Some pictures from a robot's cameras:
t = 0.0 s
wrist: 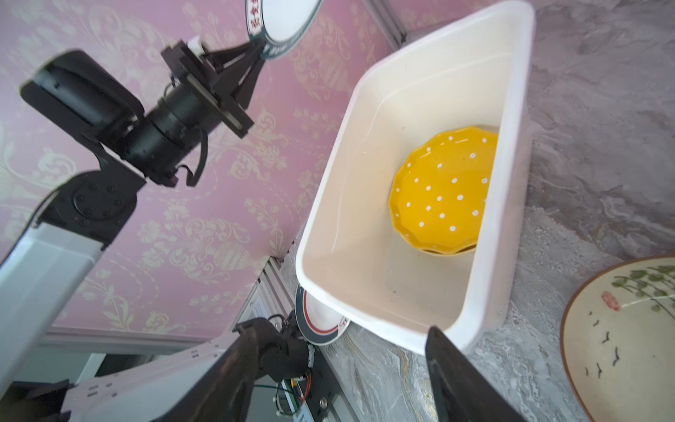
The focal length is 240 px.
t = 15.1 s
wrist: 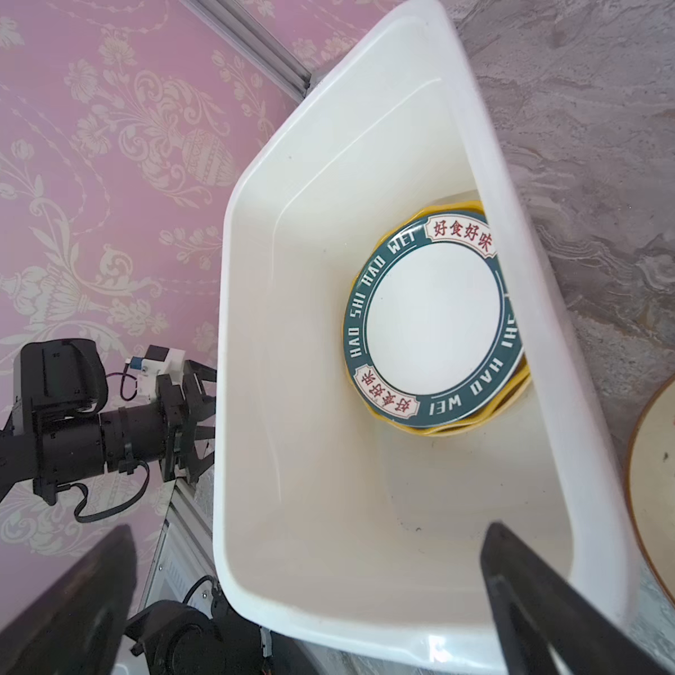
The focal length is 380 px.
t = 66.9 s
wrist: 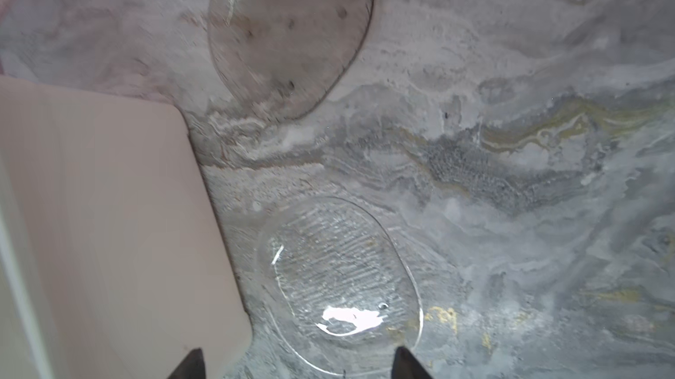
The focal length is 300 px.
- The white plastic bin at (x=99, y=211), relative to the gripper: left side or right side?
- left
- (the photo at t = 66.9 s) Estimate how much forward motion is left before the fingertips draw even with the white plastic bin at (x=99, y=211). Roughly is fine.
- 13 centimeters
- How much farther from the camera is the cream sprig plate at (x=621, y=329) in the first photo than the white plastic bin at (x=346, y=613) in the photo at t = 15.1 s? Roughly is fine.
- 5 centimeters
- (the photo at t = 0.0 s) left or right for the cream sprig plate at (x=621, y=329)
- right
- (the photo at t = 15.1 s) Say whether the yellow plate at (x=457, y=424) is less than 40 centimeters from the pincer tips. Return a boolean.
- true
